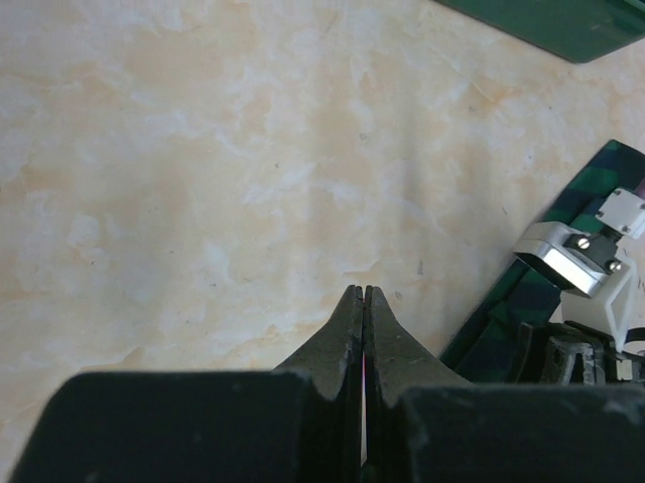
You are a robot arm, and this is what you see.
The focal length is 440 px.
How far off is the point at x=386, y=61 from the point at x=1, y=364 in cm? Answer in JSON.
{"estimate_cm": 28.3}

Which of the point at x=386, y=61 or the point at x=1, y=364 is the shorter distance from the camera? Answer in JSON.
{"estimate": "point at x=1, y=364"}

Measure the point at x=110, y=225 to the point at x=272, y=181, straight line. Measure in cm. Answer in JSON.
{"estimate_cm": 9.0}

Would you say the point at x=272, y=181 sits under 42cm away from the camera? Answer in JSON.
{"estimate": true}

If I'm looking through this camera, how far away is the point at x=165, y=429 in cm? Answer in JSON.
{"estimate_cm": 3.2}

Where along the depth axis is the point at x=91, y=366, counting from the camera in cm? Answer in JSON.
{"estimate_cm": 22.7}

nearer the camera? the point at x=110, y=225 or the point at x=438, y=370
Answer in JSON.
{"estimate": "point at x=438, y=370"}

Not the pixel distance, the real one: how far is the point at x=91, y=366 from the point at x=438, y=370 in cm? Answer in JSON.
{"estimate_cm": 20.5}

